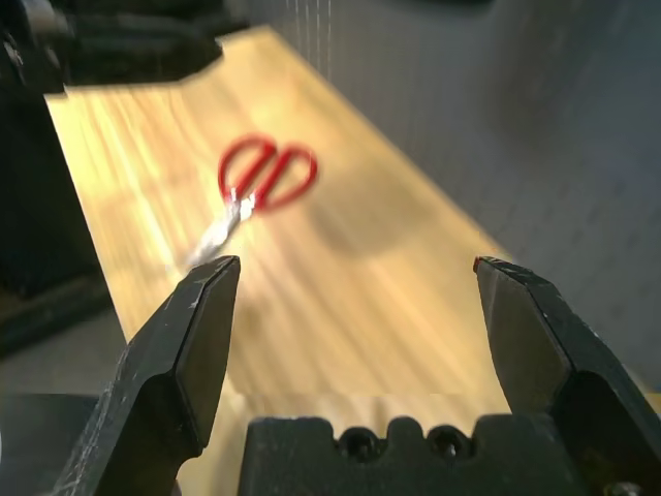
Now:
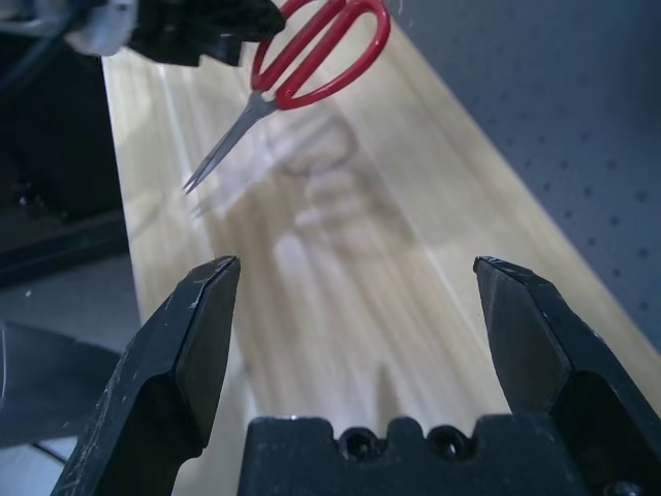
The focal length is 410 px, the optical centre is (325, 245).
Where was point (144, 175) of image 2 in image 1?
[116, 238]
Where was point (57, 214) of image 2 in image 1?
[15, 291]
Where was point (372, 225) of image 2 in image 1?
[324, 252]
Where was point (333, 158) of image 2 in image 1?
[282, 200]
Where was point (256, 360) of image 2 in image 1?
[242, 381]
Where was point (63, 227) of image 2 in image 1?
[22, 304]
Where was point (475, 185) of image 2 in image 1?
[406, 205]
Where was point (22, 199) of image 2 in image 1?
out of view
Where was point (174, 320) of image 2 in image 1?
on the gripper
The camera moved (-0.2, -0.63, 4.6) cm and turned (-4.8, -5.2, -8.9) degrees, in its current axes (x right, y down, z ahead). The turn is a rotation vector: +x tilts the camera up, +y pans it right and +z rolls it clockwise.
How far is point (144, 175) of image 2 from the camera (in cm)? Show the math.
Same point in image 1: (116, 238)
Lens distortion: small
Corrected for the turn = (116, 238) rotated by (4.8, 5.2, 8.9) degrees = (165, 176)
Parallax in x = 165 - 144 = 21 px
Pixels from centre = 165 - 325 = -160 px
Depth = (focal length × move right - pixels from centre × move ahead) / parallax = (410 × (-0.2) - (-160) × 4.6) / 21 = (-82 - (-736)) / 21 = 654 / 21 = 31.1 cm
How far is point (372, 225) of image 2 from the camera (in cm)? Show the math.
Same point in image 1: (324, 252)
Lens distortion: small
Corrected for the turn = (324, 252) rotated by (4.8, 5.2, 8.9) degrees = (363, 220)
Parallax in x = 363 - 372 = -9 px, too small to triangulate
Estimated depth ≈ 29.2 cm
